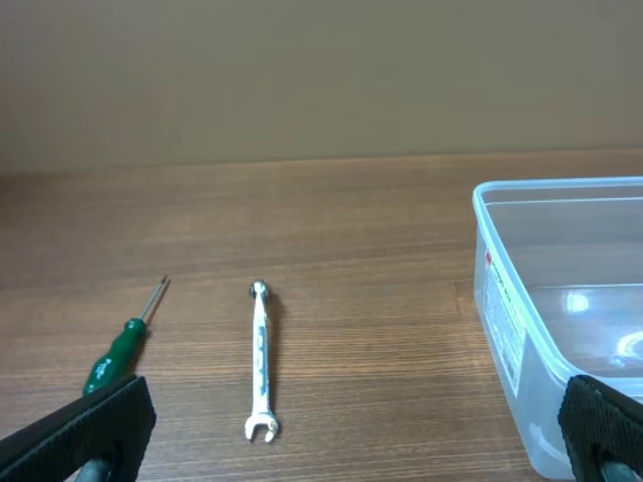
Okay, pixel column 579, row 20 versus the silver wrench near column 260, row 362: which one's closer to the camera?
Going with the silver wrench near column 260, row 362.

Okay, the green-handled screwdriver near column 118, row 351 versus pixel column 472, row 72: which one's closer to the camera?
Going with the green-handled screwdriver near column 118, row 351.

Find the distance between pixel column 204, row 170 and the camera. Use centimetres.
It's roughly 61.4 cm from the lens.

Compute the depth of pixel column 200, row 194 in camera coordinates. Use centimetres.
Maybe 55.2 cm.

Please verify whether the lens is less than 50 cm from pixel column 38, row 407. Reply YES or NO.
YES.

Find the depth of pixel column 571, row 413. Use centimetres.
That's 8.7 cm.

